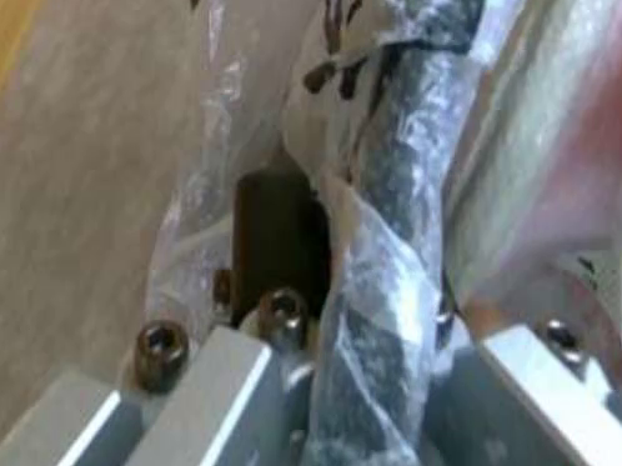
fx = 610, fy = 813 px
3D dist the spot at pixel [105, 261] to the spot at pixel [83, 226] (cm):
2.4
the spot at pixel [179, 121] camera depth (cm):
42.0
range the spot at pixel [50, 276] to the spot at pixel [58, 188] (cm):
4.6
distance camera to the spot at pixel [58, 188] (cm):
40.1
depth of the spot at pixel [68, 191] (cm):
40.2
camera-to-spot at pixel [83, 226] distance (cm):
39.9
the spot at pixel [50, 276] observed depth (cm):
39.1
